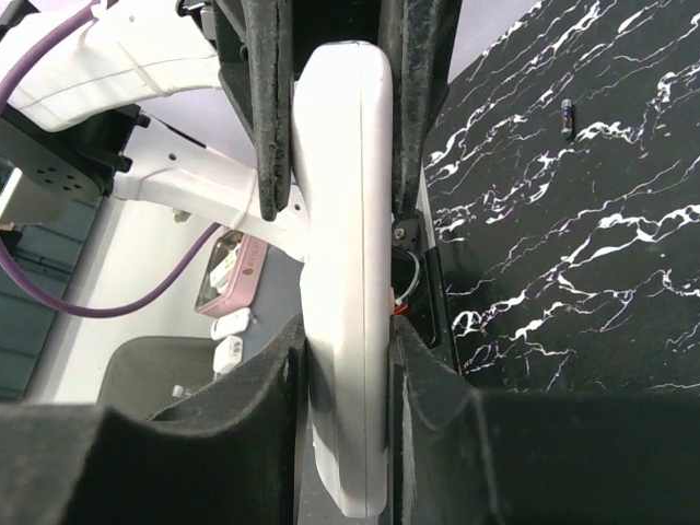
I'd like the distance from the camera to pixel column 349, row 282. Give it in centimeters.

Approximately 10.6 cm.

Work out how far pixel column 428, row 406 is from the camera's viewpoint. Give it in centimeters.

Approximately 7.5 cm.

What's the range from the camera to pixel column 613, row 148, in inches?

Approximately 16.7 in.

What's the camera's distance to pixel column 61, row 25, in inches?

Approximately 11.7 in.

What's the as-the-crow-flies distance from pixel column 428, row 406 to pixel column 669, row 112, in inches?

Approximately 17.3 in.

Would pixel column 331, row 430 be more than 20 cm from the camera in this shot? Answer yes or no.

No.

